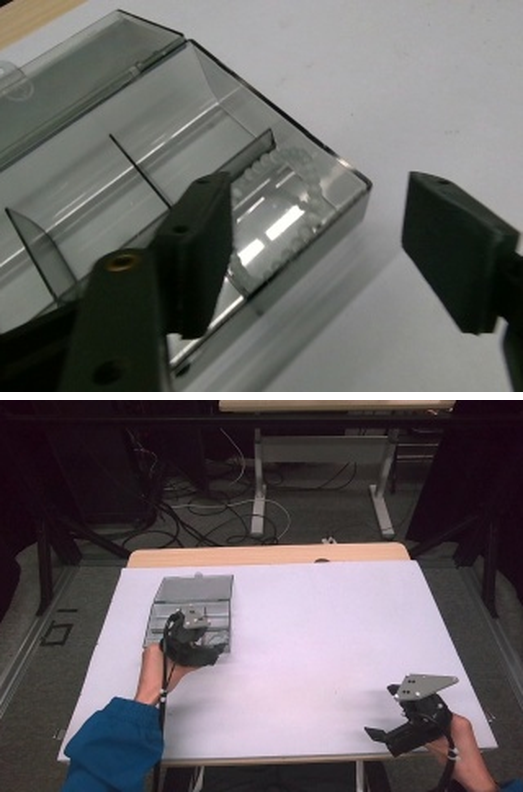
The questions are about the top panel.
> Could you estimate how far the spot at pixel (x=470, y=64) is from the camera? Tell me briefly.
Relative to the camera, the spot at pixel (x=470, y=64) sits at a depth of 0.202 metres.
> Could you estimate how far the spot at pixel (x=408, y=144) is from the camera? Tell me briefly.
Relative to the camera, the spot at pixel (x=408, y=144) sits at a depth of 0.184 metres.
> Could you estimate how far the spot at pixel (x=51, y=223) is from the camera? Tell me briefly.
Relative to the camera, the spot at pixel (x=51, y=223) sits at a depth of 0.197 metres.
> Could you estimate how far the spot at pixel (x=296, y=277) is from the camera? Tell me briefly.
Relative to the camera, the spot at pixel (x=296, y=277) sits at a depth of 0.145 metres.
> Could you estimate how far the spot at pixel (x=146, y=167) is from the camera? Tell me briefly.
Relative to the camera, the spot at pixel (x=146, y=167) sits at a depth of 0.204 metres.
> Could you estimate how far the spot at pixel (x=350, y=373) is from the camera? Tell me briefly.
Relative to the camera, the spot at pixel (x=350, y=373) sits at a depth of 0.142 metres.
